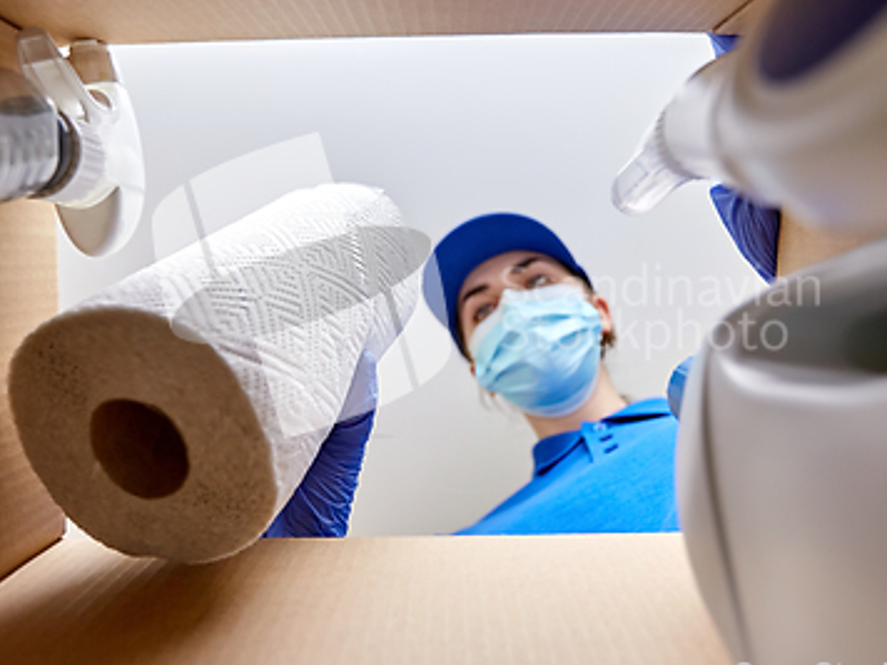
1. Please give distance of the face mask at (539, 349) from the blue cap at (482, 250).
around 21.0 cm
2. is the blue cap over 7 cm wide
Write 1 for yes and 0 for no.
1
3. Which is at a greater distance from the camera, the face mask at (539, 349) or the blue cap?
the blue cap
